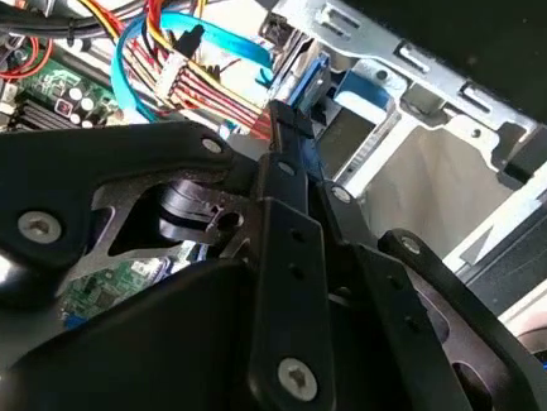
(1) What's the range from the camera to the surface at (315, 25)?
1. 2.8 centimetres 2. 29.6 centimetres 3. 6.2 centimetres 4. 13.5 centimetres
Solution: 4
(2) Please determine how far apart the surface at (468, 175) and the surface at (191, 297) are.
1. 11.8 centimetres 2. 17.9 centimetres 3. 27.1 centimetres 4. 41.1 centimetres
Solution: 2
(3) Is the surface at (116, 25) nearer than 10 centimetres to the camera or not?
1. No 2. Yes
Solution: 1
